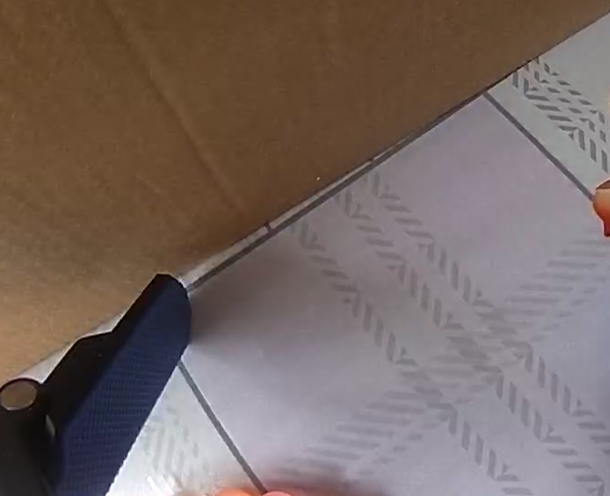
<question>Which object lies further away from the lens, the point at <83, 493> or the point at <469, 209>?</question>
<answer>point at <469, 209></answer>
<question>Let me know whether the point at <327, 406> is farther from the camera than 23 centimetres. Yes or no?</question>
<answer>no</answer>
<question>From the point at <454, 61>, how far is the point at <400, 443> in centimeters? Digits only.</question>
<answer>8.2</answer>
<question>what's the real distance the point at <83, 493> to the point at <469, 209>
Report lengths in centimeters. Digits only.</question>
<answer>10.0</answer>
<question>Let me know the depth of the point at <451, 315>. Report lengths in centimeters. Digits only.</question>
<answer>11.7</answer>
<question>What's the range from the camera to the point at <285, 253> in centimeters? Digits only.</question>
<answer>12.8</answer>
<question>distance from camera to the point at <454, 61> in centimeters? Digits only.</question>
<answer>11.1</answer>
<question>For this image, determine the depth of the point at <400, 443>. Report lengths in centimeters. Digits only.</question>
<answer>11.0</answer>
